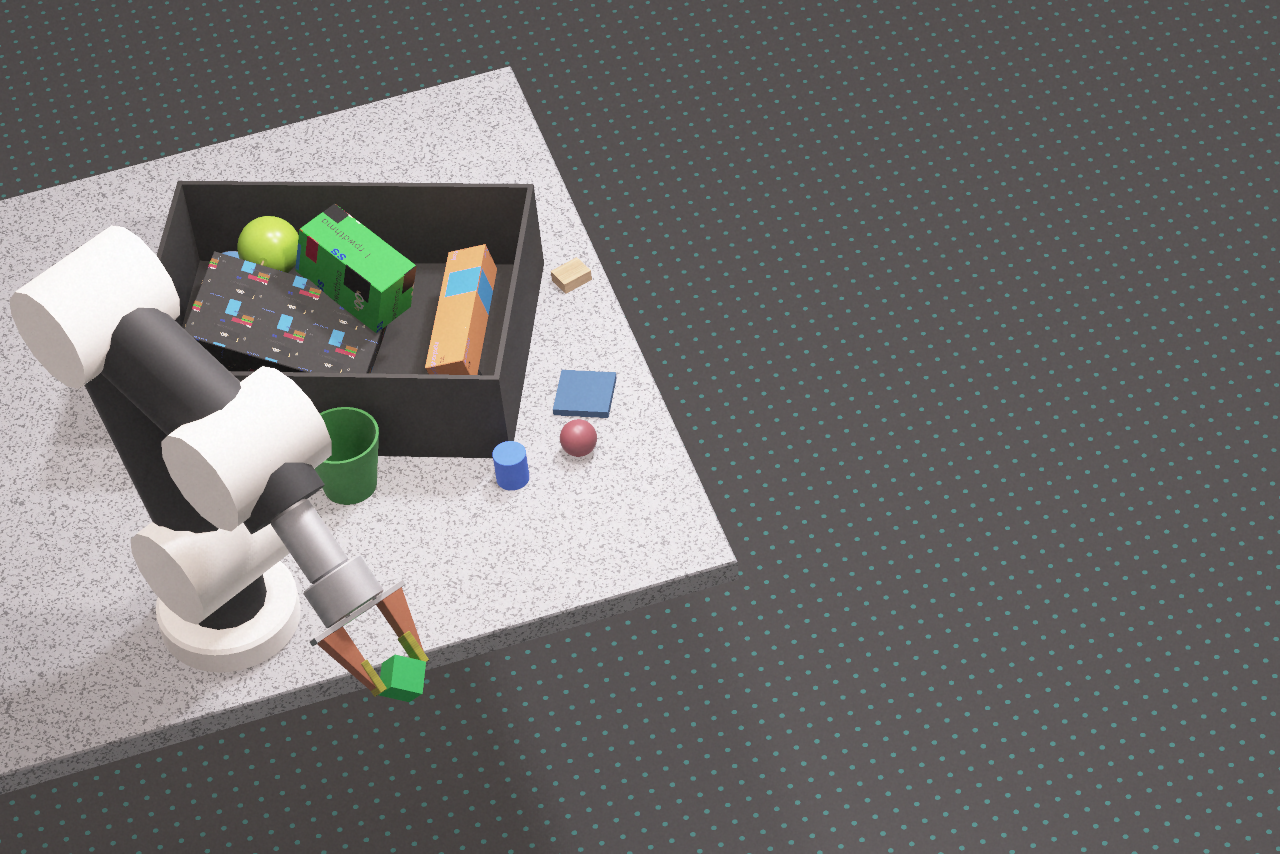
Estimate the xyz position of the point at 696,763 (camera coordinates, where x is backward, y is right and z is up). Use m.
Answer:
(-4.185, 0.070, -0.419)

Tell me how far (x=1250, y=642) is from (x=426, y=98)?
4.102 feet

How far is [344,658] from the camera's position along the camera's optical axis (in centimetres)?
316.5

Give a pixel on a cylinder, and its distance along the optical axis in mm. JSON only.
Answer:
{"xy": [511, 465], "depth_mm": 3503}

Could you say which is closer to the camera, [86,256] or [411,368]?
[86,256]

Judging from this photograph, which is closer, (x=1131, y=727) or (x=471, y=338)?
(x=471, y=338)

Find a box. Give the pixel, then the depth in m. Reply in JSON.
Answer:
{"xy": [355, 268], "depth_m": 3.573}

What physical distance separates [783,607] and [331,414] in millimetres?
999

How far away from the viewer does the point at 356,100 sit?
5.116m

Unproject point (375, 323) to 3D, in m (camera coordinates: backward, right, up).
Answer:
(-3.602, -0.284, 0.111)

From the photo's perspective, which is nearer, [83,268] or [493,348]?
[83,268]

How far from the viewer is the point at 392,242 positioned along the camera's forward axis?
3.759 metres

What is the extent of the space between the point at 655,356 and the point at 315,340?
1144 mm

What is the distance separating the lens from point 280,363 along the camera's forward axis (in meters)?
3.581

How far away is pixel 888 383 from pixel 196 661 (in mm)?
1494

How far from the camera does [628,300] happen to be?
476.7 centimetres

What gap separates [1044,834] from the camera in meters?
4.069

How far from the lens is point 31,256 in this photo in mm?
3841

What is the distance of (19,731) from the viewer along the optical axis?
335.6cm
